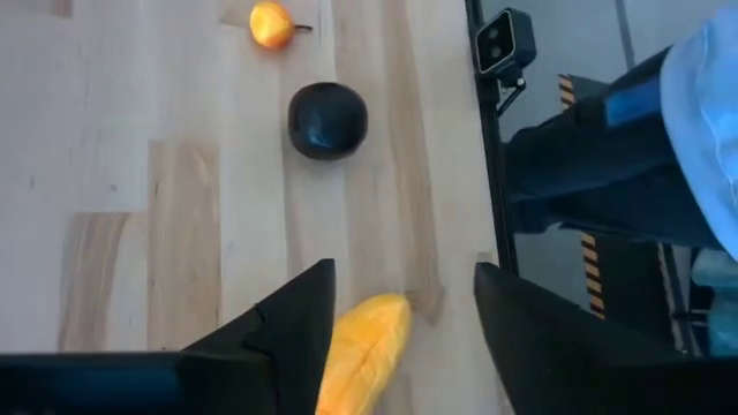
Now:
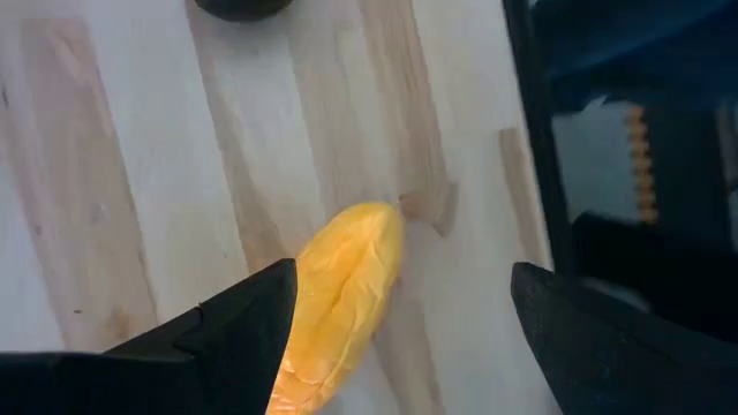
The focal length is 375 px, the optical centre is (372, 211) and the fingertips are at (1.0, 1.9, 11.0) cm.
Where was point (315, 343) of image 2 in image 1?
[345, 391]
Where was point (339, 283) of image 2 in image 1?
[366, 349]
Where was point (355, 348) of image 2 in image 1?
[371, 401]
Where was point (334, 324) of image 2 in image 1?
[361, 379]
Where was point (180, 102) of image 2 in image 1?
[266, 205]
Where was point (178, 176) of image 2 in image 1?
[254, 255]
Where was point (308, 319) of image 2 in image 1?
[343, 372]
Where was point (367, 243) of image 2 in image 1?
[388, 323]
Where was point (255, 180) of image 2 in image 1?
[305, 263]
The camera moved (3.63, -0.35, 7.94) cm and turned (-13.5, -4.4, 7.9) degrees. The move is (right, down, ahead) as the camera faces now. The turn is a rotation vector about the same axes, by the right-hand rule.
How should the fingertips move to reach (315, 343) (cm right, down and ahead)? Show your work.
Same point in image 1: (345, 391)
Lens distortion: small
Without the rotation = (345, 391) rotated by (13.5, 4.4, -7.9) degrees = (392, 292)
Parallax in x = 392 − 315 = 77 px
Pixels from centre = 392 − 372 = 20 px
Depth = (focal length × move right − pixels from centre × move ahead) / parallax = (375 × 3.63 − 20 × 7.94) / 77 = (1361.25 − 158.8) / 77 = 1202.45 / 77 = 15.6 cm
Right of the camera = (x − centre x) × depth / focal length = (315 − 372) × 15.6 / 375 = -2.4 cm
Down from the camera = (y − centre y) × depth / focal length = (343 − 211) × 15.6 / 375 = 5.5 cm
Offset = (right, down, depth) − fingertips = (-2.4, 5.5, 15.6) − (1.0, 1.9, 11.0) = (-3.4, 3.6, 4.6) cm
Between the fingers? no
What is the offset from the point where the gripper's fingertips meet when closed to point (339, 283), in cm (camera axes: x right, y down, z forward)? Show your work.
Same point in image 1: (366, 349)
Lens distortion: small
Without the rotation = (366, 349) rotated by (13.5, 4.4, -7.9) degrees = (407, 253)
Parallax in x = 407 − 339 = 68 px
Pixels from centre = 407 − 372 = 35 px
Depth = (focal length × move right − pixels from centre × move ahead) / parallax = (375 × 3.63 − 35 × 7.94) / 68 = (1361.25 − 277.9) / 68 = 1083.35 / 68 = 15.9 cm
Right of the camera = (x − centre x) × depth / focal length = (339 − 372) × 15.9 / 375 = -1.4 cm
Down from the camera = (y − centre y) × depth / focal length = (283 − 211) × 15.9 / 375 = 3.1 cm
Offset = (right, down, depth) − fingertips = (-1.4, 3.1, 15.9) − (1.0, 1.9, 11.0) = (-2.4, 1.2, 4.9) cm
Between the fingers? no
